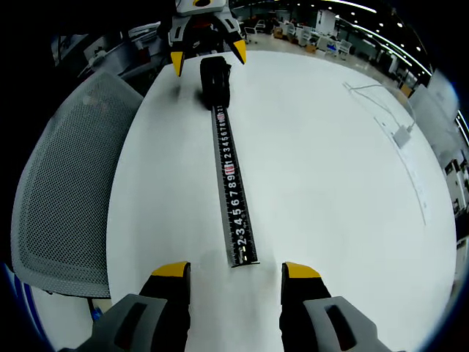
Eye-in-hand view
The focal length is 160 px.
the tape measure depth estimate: 6.0 in
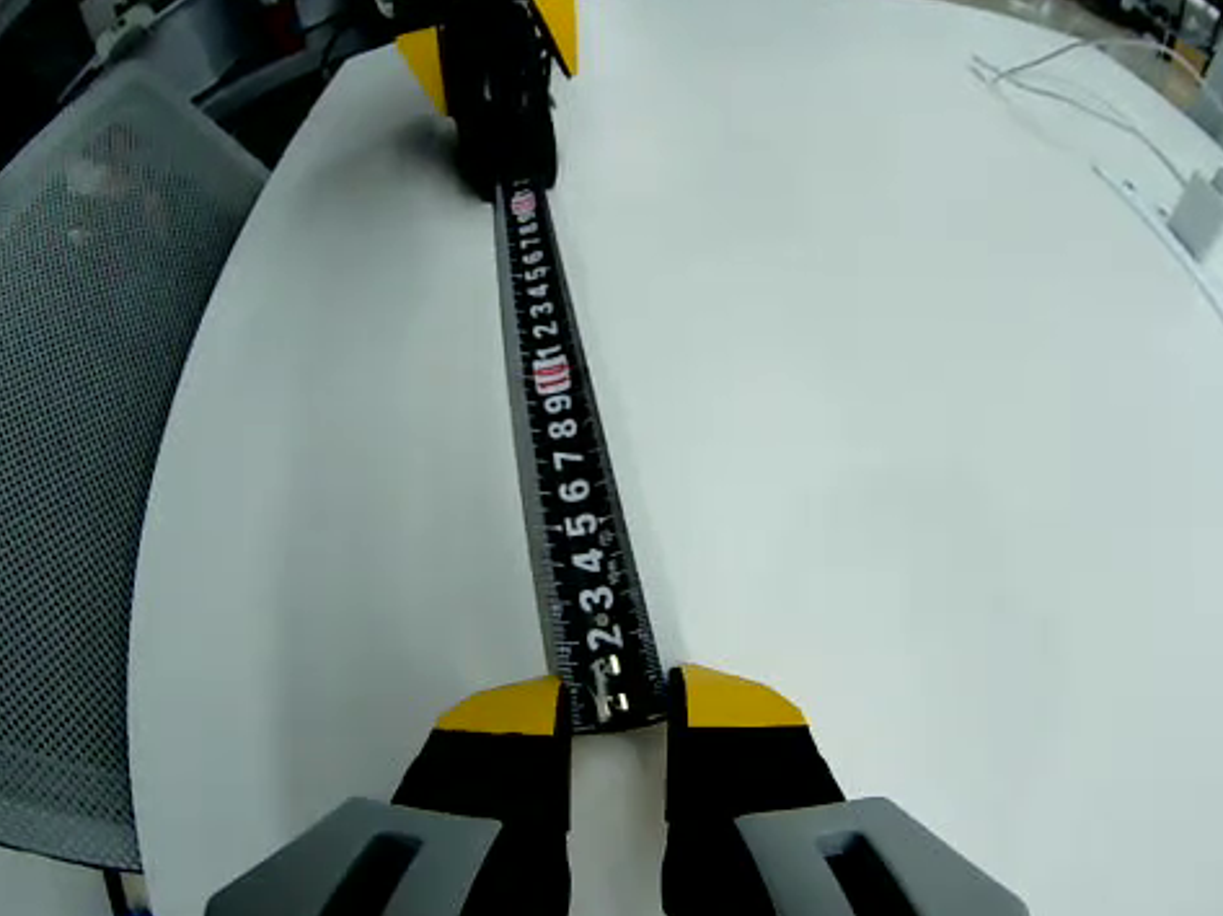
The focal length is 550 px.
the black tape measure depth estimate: 4.7 in
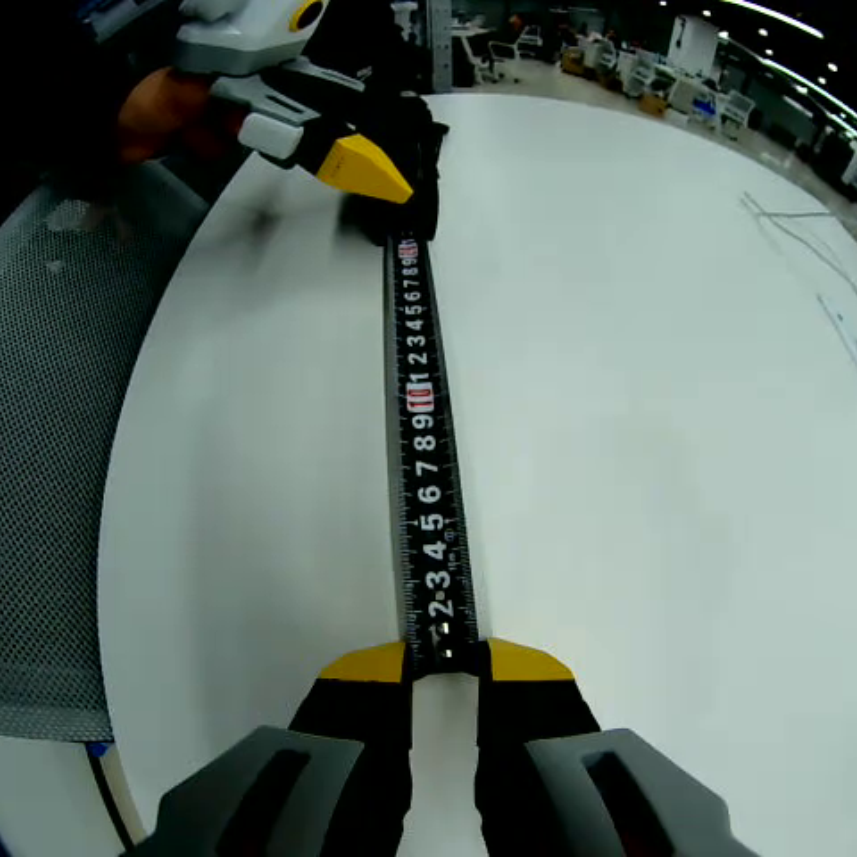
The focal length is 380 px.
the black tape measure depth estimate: 4.6 in
